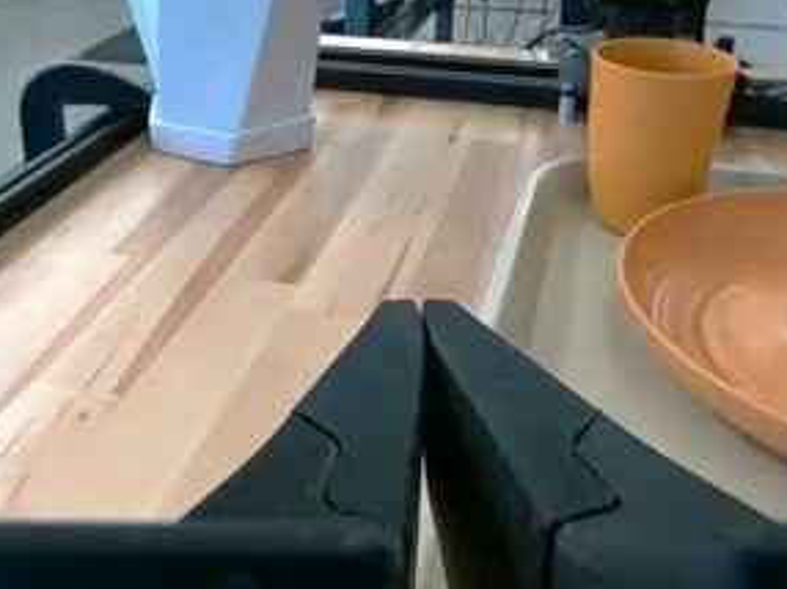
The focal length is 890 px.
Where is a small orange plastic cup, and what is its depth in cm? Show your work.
Location: (659, 81)
Opposite edges: (590, 136), (719, 136)
Size in the image = 719 − 590 = 129 px
Physical size ≈ 6.9 cm
Distance = focal length × physical size / size in the image = 890 × 6.9 / 129 = 47.6 cm
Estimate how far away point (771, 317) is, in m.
0.428
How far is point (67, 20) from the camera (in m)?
4.752
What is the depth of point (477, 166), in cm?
62.9
